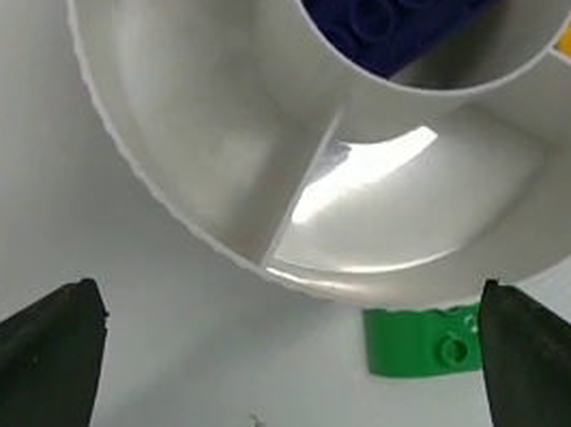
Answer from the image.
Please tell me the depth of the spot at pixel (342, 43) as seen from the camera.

~22.4 cm

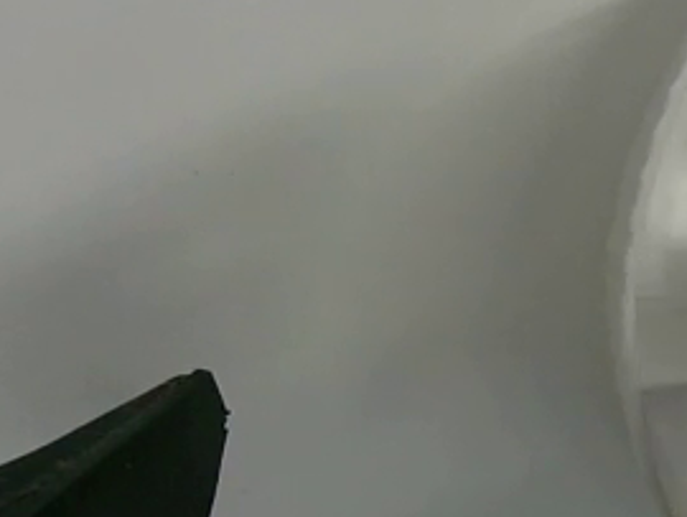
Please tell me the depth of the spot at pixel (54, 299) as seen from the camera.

~24.5 cm

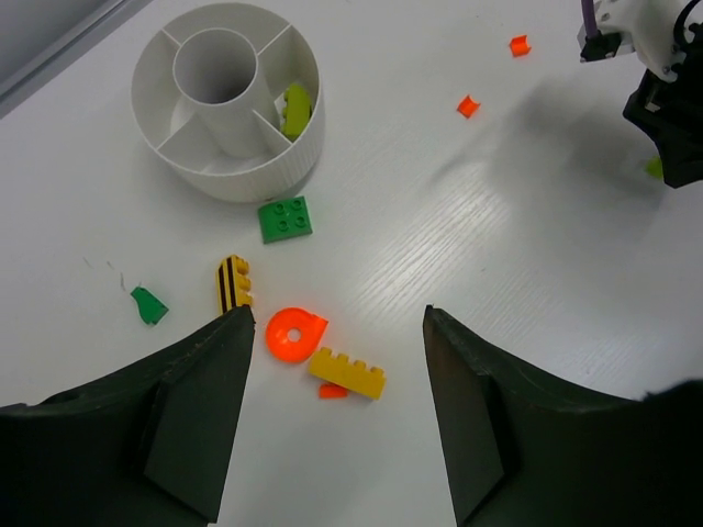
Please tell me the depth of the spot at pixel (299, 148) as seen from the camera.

~33.9 cm

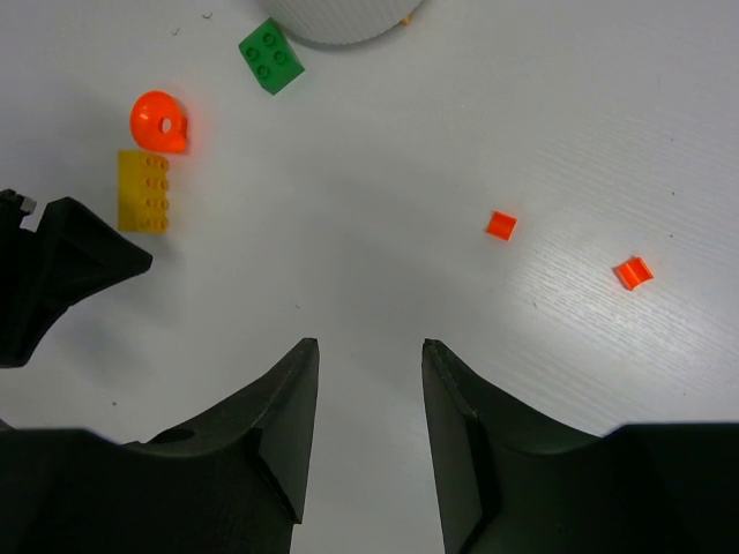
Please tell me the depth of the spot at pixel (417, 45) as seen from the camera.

~31.7 cm

